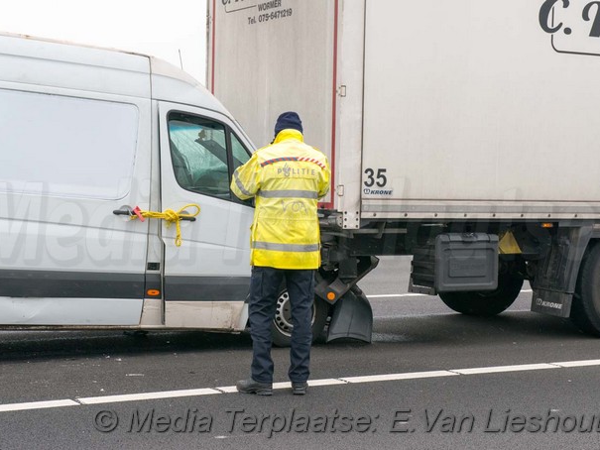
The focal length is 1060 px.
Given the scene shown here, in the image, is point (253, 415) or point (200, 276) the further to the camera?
point (200, 276)

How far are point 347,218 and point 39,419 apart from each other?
3.19 m

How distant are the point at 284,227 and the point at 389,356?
2.15 m

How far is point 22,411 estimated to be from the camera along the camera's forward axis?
626 centimetres

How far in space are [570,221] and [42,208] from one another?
15.5 ft

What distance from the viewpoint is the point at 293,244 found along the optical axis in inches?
272

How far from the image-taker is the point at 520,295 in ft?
43.2

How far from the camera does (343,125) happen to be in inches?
328

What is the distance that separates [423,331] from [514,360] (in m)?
1.78

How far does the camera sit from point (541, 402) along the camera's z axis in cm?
692

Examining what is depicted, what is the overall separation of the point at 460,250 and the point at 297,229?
8.37 feet

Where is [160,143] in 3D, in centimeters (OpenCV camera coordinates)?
(-107, -63, 807)

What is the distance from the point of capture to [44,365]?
7.74 meters

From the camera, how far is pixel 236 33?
9602 mm

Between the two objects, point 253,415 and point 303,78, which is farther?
point 303,78

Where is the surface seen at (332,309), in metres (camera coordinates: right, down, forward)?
(0.28, 0.72, 9.00)

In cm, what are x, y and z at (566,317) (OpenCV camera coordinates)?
(253, 88, 1006)

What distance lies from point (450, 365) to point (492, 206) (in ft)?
5.13

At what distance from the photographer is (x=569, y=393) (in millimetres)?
7244

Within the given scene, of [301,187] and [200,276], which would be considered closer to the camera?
[301,187]

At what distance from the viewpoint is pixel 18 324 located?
763cm
